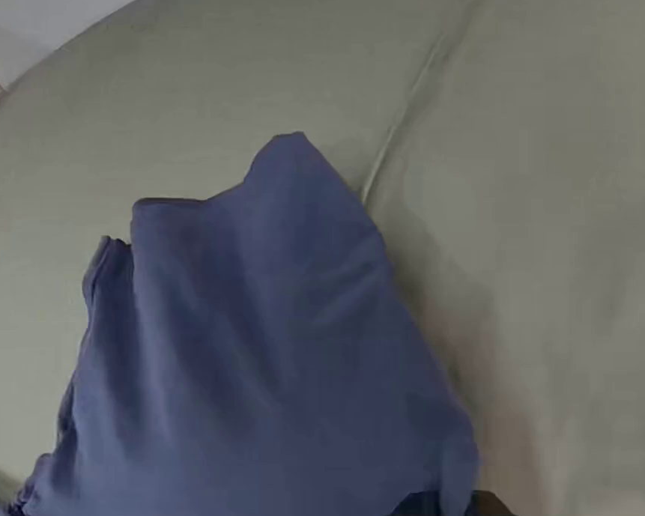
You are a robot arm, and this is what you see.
Question: What's the depth to pixel (x=225, y=349) (inches)?
Answer: 6.7 inches

Question: At what distance from the camera does pixel (x=610, y=105) appear (inches)?
Answer: 6.9 inches

Question: What is the distance between pixel (x=610, y=105) and pixel (x=365, y=225), measured point to point (inches)?
Answer: 5.6 inches

